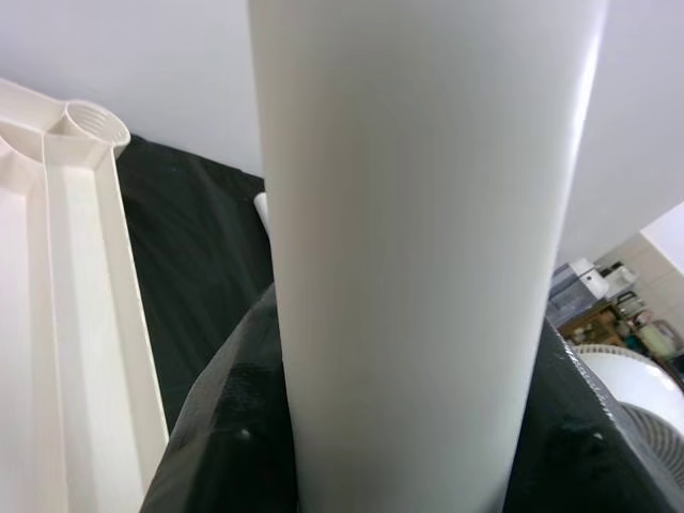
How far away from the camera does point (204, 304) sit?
389mm

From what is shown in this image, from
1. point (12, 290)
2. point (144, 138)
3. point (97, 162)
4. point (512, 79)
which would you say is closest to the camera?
point (512, 79)

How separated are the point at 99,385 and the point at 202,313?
0.418 feet

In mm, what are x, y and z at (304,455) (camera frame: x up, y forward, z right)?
(-28, 61, -6)

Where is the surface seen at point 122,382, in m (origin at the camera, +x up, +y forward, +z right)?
(-0.077, 0.265, -0.137)

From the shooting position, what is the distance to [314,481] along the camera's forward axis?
61mm

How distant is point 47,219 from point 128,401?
0.483 feet

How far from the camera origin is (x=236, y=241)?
48.5 cm

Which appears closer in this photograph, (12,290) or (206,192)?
(12,290)

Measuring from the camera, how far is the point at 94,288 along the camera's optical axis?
29.7 cm

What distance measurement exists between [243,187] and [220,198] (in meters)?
0.06

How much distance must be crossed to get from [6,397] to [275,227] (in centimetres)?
25.1

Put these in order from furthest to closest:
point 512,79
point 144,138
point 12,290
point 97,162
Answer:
point 144,138 → point 97,162 → point 12,290 → point 512,79

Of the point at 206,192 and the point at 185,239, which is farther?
the point at 206,192

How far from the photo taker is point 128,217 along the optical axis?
39.0 cm

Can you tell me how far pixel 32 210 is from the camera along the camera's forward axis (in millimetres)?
308

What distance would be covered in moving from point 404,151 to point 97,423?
263mm

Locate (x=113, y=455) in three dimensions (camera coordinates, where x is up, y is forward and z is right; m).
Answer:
(-0.109, 0.236, -0.127)

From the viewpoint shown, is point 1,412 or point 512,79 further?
point 1,412

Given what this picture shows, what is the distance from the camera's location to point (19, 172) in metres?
0.32

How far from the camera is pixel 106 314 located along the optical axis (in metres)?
0.29

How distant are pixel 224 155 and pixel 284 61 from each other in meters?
0.53

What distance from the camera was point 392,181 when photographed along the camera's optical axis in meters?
0.05
